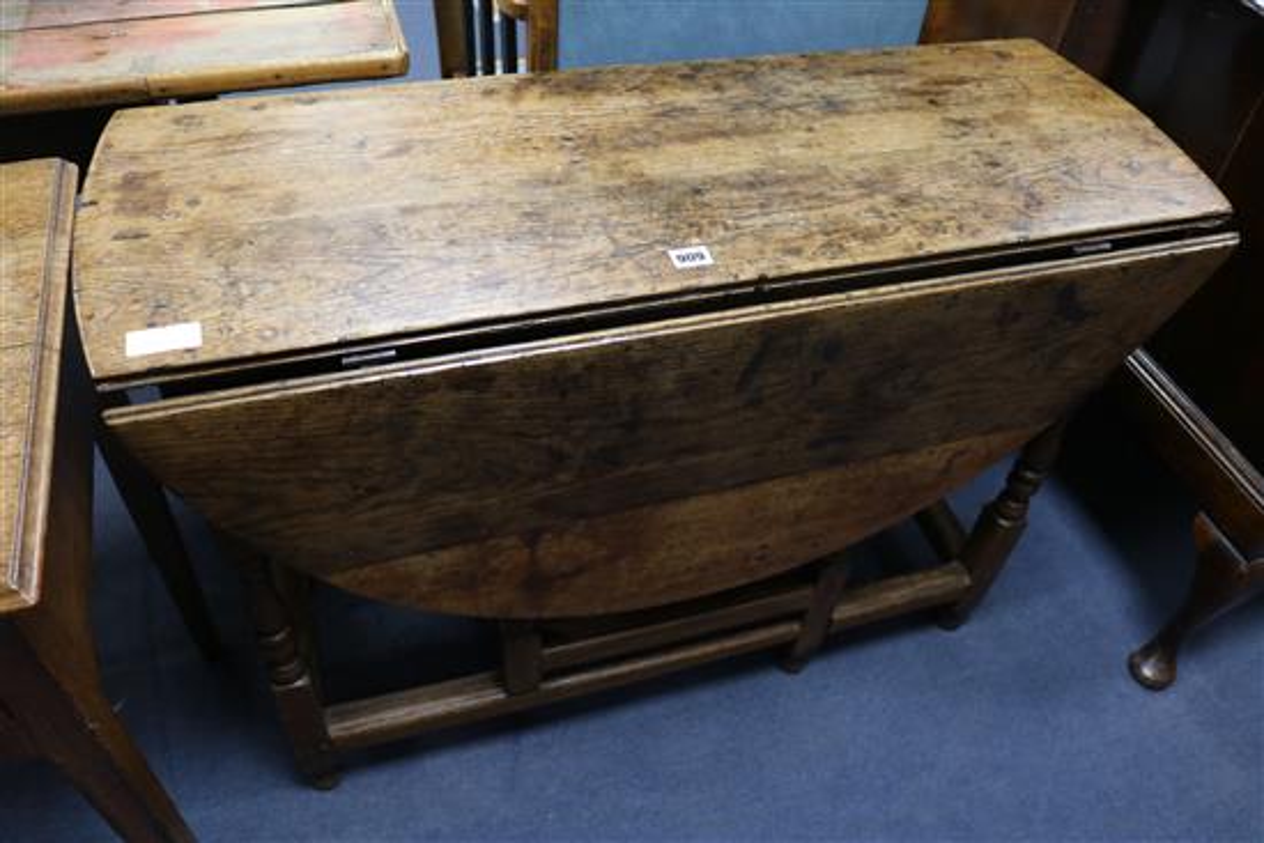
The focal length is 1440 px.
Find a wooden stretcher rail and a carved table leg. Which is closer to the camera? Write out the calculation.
Wooden stretcher rail: at (633, 669), depth ≈ 174.7 cm
Carved table leg: at (288, 667), depth ≈ 153.8 cm
Comparison: 153.8 < 174.7
Answer: carved table leg
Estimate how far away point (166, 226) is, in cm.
130.4
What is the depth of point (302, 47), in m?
1.644
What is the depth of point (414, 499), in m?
1.345
